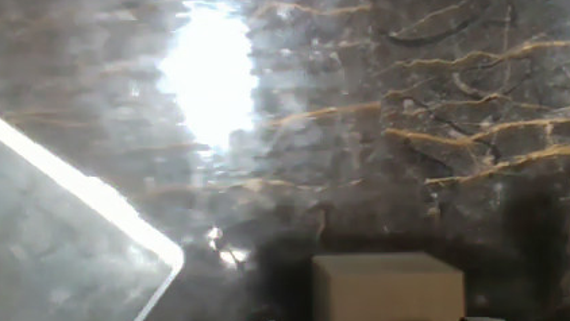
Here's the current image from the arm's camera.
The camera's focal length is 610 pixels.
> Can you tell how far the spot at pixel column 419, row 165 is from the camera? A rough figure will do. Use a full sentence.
The camera's distance to the spot at pixel column 419, row 165 comes out to 11 inches.
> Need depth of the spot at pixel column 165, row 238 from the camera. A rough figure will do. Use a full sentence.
The distance between the lens and the spot at pixel column 165, row 238 is 10 inches.
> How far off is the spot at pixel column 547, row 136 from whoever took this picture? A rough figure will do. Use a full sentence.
The scene depth at the spot at pixel column 547, row 136 is 11 inches.
